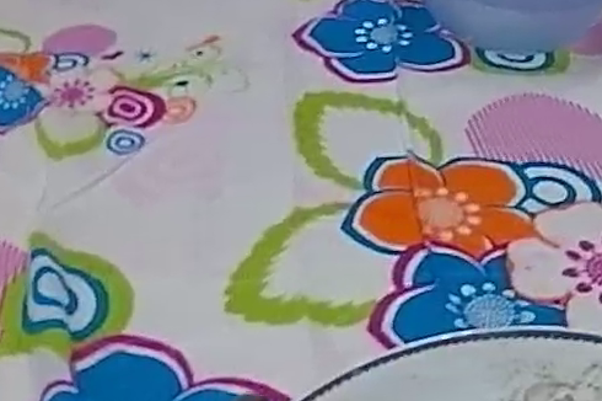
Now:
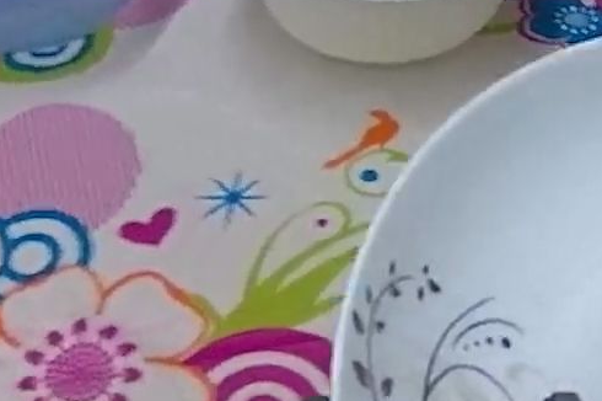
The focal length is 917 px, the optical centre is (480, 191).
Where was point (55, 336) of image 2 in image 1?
[587, 244]
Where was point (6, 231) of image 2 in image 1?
[524, 172]
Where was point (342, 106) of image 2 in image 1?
out of view
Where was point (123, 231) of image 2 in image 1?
out of view
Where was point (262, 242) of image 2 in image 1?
out of view
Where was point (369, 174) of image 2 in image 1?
out of view
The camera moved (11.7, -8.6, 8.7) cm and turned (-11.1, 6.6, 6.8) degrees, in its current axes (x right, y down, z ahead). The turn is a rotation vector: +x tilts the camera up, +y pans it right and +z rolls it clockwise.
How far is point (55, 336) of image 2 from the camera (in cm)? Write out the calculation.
Same point in image 1: (587, 244)
Lens distortion: too large to triangulate
Depth ≈ 23.3 cm
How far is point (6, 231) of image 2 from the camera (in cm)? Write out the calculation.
Same point in image 1: (524, 172)
Lens distortion: too large to triangulate
Depth ≈ 25.3 cm
